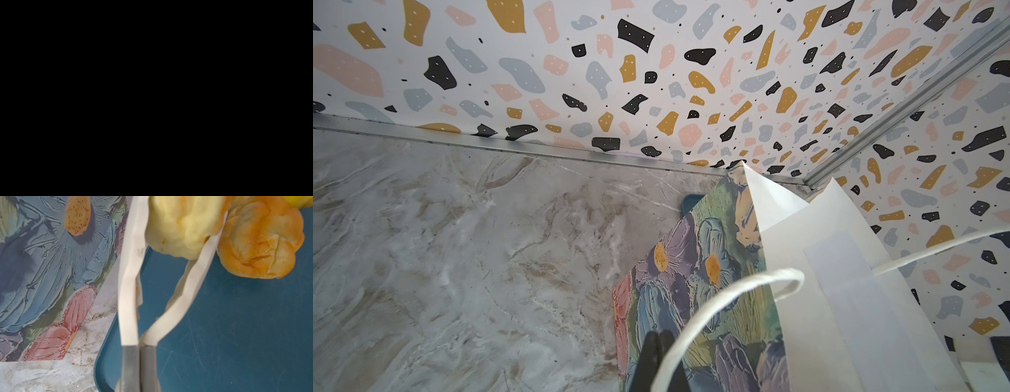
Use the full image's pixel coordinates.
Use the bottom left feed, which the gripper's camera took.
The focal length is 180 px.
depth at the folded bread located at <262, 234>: 206 millimetres
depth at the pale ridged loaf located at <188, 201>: 87 millimetres
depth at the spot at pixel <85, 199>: 155 millimetres
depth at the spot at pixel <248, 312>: 239 millimetres
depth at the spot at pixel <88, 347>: 230 millimetres
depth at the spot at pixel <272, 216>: 200 millimetres
